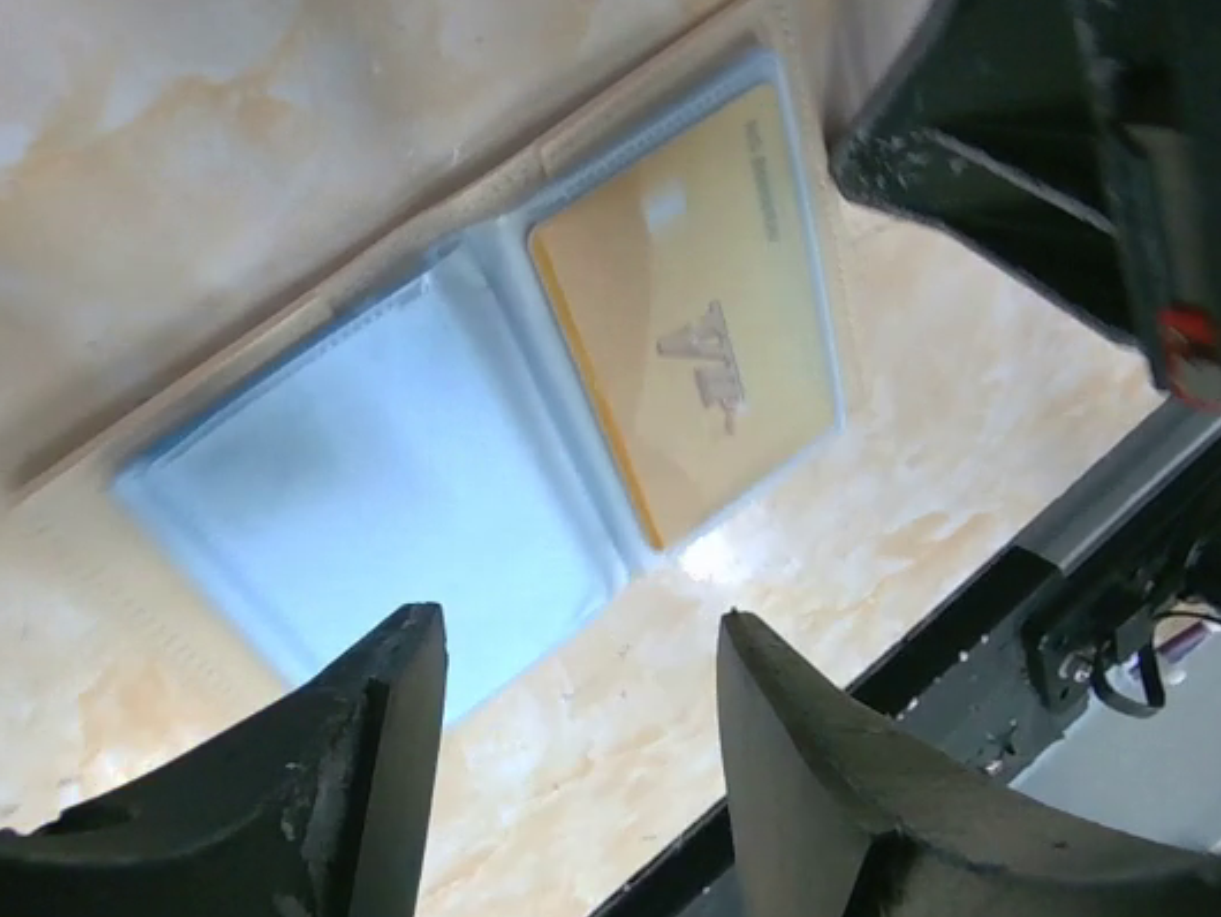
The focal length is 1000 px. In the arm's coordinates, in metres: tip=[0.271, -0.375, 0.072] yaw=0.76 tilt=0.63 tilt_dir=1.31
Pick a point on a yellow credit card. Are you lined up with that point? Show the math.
Yellow credit card: pixel (676, 261)
Where the gripper would land if lowered vertically: (422, 480)
Offset right in the image ≈ 0.055 m
Offset up in the image ≈ 0.035 m
Image right, in the arm's axes = (cos(yaw), sin(yaw)) = (cos(0.76), sin(0.76)) = (0.725, 0.689)
Image up, in the arm's axes = (-sin(yaw), cos(yaw)) = (-0.689, 0.725)
Move = offset right × image right + offset up × image up = 0.055 × (0.725, 0.689) + 0.035 × (-0.689, 0.725) = (0.016, 0.063) m
New position = tip + move = (0.271, -0.375) + (0.016, 0.063) = (0.287, -0.312) m
Length of the move = √(0.016² + 0.063²) = 0.065 m
Lined up (within 0.02 m)? 0.065 ≥ 0.02, so no
